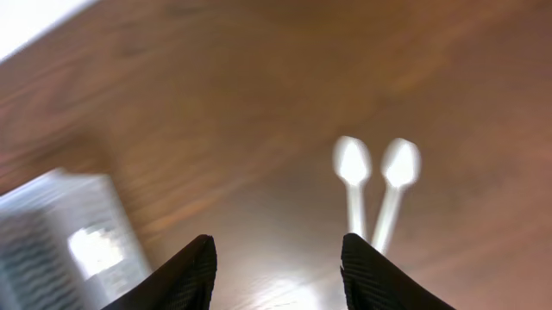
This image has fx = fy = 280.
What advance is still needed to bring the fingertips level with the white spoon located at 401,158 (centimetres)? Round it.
27 centimetres.

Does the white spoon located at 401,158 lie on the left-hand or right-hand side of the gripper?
Right.

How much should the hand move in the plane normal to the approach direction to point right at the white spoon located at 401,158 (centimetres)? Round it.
17 centimetres right and 9 centimetres down.

